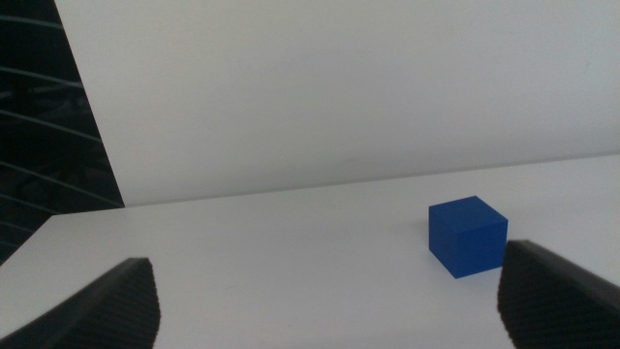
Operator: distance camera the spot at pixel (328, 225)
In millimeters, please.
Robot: 510
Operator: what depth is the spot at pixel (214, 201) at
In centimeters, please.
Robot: 60.0
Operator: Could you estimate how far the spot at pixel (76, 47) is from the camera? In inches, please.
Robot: 21.7
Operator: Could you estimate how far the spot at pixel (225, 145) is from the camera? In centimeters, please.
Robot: 61.8
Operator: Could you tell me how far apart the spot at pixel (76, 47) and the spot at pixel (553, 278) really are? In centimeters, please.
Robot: 60.4
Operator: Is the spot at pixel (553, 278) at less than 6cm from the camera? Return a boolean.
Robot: False
